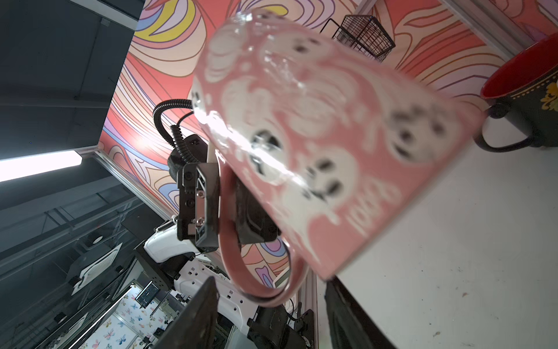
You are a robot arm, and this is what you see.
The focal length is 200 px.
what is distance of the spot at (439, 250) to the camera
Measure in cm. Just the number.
33.7
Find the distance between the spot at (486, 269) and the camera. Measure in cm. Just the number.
26.8
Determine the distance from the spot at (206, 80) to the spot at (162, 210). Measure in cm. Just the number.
83.0
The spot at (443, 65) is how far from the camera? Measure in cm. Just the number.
50.5
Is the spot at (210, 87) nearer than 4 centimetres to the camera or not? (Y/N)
N
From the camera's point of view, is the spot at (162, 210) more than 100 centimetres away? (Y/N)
N
